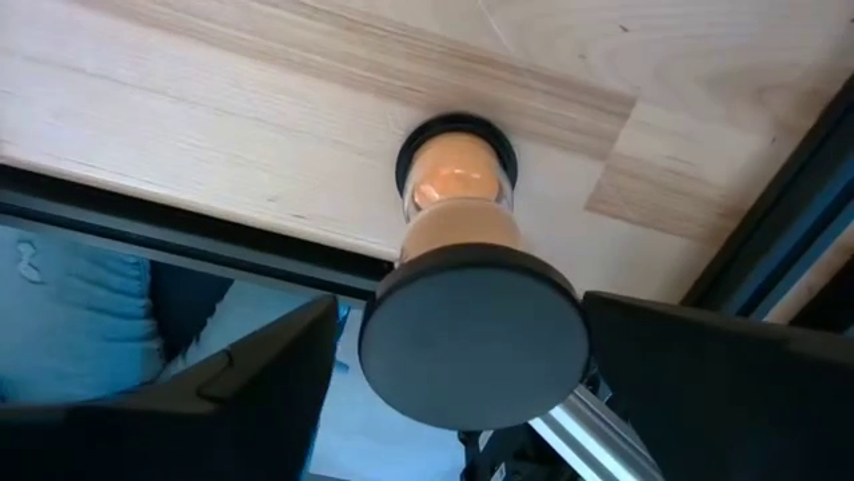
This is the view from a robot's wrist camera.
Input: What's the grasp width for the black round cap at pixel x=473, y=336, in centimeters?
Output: 4.3
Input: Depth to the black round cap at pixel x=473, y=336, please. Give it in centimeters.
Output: 8.2
